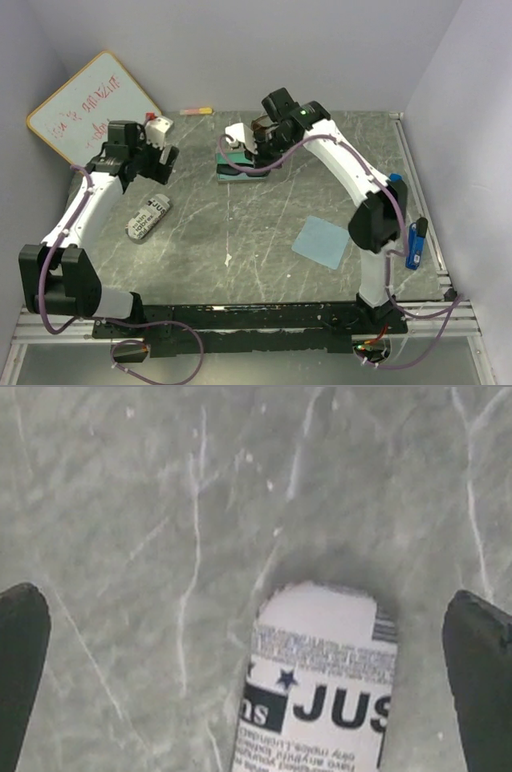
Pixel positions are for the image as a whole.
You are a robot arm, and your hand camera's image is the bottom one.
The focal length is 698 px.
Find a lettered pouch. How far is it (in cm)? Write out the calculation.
Position in the image: (309, 754)
Endpoints: (236, 736), (378, 759)
Apparent span = sqrt((378 - 236)**2 + (759 - 736)**2) = 144 px
Actual span ~ 5.9 cm
Depth = focal length * actual span / apparent span = 698 * 5.9 / 144 = 28.6 cm
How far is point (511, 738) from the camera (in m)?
0.108
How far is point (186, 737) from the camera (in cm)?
32.7
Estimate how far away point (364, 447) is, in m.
0.308
